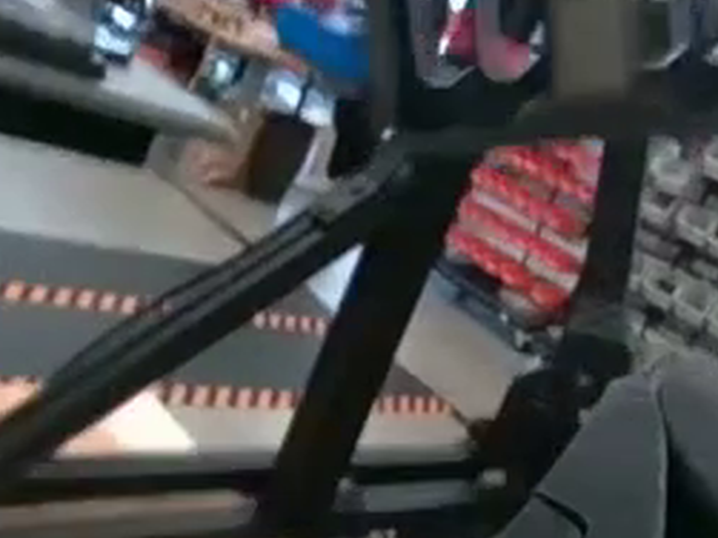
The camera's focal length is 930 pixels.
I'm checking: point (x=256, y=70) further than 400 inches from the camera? No
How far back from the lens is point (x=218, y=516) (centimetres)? ~55.1 centimetres
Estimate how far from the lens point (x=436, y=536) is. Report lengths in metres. ~0.657 metres
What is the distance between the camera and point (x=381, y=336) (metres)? ~0.543 metres
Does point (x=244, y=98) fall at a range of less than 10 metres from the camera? Yes
